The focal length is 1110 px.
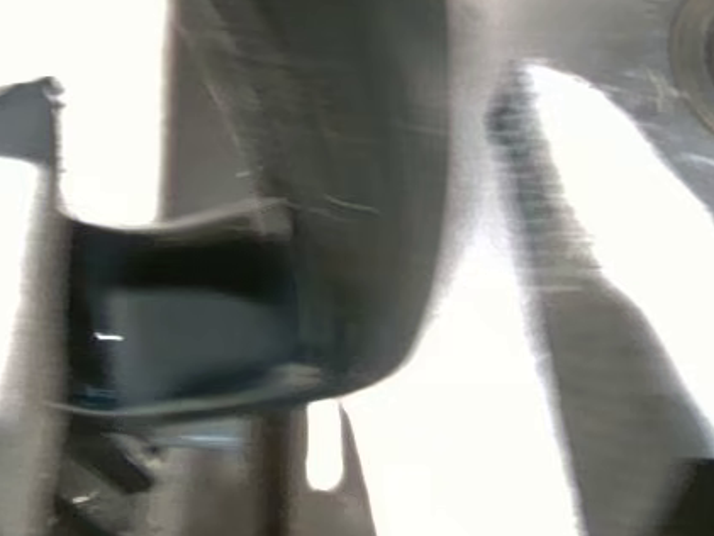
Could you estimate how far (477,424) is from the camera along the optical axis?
440 millimetres

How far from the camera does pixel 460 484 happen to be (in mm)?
432

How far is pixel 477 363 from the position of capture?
0.448m

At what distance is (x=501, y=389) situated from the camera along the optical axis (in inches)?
17.52

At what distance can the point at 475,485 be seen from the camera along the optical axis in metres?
0.432
